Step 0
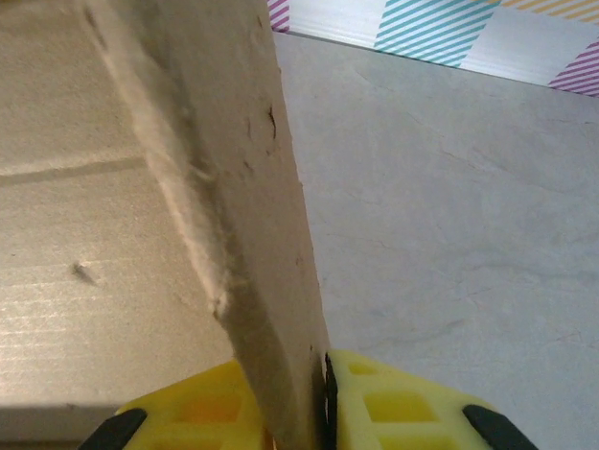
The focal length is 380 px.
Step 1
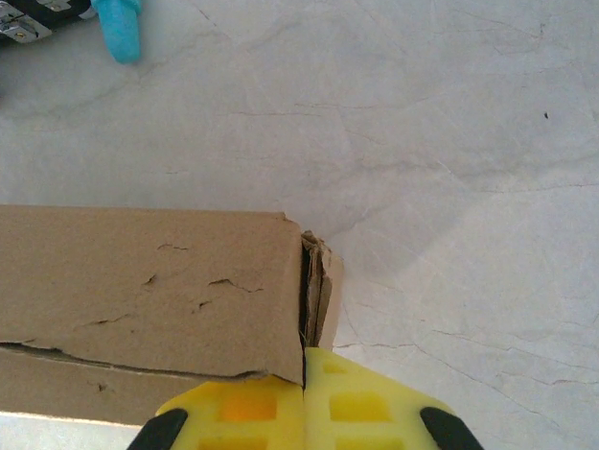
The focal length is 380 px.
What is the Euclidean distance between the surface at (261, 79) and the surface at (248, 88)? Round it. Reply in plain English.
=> Just about 1 centimeter.
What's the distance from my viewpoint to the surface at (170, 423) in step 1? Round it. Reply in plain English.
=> 6 centimeters or so.
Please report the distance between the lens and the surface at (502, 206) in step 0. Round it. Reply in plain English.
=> It's 35 centimeters away.
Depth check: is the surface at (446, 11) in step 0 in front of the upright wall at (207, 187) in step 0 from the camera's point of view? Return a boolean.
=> False
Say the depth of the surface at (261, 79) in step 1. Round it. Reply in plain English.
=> I'd estimate 26 centimeters.
